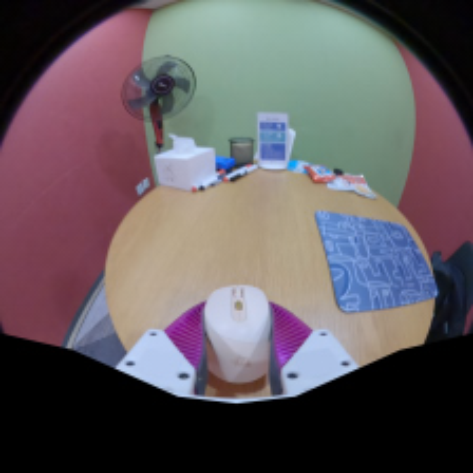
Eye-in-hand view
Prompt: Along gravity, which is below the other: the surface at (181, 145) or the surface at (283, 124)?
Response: The surface at (181, 145).

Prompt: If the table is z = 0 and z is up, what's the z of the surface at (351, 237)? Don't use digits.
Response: Zero centimetres.

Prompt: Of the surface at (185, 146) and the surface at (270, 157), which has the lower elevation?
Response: The surface at (270, 157).

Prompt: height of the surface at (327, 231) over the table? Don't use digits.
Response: Zero centimetres.

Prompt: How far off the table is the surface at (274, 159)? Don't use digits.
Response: Four centimetres.

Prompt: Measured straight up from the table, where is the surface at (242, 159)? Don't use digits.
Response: Three centimetres.

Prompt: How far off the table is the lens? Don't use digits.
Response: Twenty-one centimetres.

